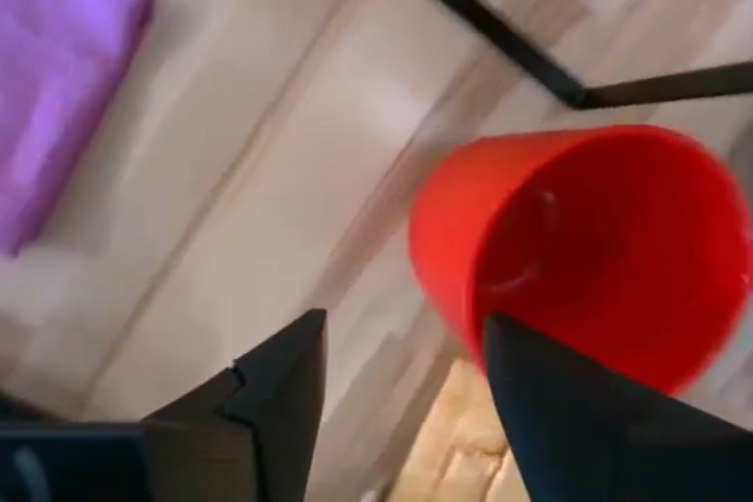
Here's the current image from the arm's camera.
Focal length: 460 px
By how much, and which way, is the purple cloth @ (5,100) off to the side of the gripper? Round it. Looks like 15 centimeters left.
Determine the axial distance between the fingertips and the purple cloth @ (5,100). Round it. 8 centimeters.
